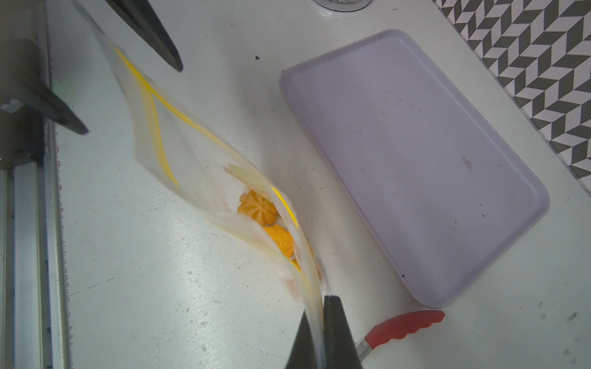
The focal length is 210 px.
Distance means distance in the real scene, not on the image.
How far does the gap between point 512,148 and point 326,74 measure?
0.331 meters

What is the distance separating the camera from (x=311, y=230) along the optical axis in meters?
0.268

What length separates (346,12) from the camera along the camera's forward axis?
42.5cm

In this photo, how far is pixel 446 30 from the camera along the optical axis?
1.408 ft

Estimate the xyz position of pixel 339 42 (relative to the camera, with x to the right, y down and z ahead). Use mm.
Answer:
(63, -263, 393)

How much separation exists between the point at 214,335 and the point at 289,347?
0.080m

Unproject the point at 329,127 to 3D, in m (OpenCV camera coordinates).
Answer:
(0.038, -0.092, 0.324)

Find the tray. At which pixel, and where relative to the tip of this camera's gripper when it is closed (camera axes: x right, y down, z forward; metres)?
(415, 160), offset (0.165, -0.095, 0.226)

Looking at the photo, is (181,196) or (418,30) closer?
(181,196)

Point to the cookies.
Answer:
(257,207)

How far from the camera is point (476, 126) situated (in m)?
0.346

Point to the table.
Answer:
[159, 287]

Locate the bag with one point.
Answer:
(223, 179)

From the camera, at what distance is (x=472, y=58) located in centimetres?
40.3

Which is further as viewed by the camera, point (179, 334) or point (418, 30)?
point (418, 30)

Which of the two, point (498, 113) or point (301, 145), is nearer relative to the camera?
point (301, 145)

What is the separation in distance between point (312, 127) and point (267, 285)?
0.217 meters

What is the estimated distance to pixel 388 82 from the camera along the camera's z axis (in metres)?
0.372

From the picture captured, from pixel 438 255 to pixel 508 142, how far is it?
23.9 cm

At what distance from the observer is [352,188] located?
11.52 inches

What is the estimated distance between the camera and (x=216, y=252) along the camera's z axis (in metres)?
0.247
